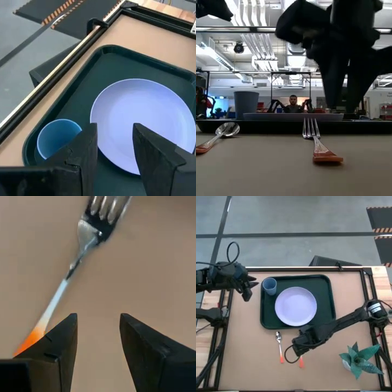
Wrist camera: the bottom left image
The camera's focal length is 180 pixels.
In its own frame, the gripper should go toward the fork located at (71, 267) by 23 mm left and 25 mm up.
For the fingertips to be even with the fork located at (71, 267), the arm must advance 53 mm.
